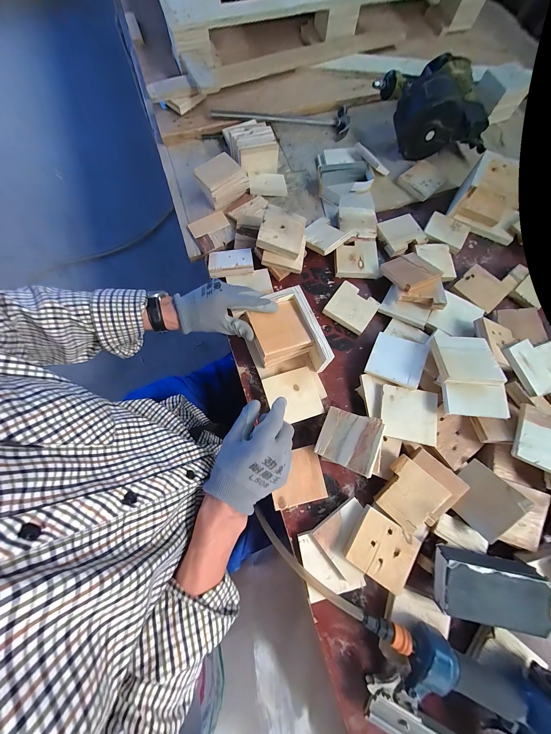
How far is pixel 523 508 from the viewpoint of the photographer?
0.337m

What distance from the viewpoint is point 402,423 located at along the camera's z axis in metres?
0.405

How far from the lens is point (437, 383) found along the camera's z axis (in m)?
0.422

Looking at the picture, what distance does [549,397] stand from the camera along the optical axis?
0.439m

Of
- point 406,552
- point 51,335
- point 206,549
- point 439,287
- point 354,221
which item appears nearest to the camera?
point 206,549

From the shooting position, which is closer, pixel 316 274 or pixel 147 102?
pixel 316 274

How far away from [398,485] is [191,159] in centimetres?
82.0

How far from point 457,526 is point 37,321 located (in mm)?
673

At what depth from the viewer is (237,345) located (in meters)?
0.469

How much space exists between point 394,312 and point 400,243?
0.182m

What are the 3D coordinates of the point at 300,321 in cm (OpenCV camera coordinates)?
(4.3, -7.8, 40.9)

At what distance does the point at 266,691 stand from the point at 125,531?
38.8 cm

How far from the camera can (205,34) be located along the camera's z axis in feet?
1.859

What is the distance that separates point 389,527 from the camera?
0.365 metres

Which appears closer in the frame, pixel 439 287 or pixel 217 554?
pixel 217 554

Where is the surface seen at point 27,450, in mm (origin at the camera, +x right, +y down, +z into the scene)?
(-191, 65, 183)

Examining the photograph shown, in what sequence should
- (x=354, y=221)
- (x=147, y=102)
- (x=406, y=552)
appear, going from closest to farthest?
(x=406, y=552) < (x=354, y=221) < (x=147, y=102)

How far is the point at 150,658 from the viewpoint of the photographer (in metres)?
0.226

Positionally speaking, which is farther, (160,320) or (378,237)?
(378,237)

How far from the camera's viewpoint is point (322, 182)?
0.582 meters

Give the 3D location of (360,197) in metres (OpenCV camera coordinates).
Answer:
(0.207, -0.415, 0.581)

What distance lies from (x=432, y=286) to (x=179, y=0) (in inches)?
38.77

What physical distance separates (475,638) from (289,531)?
0.985ft
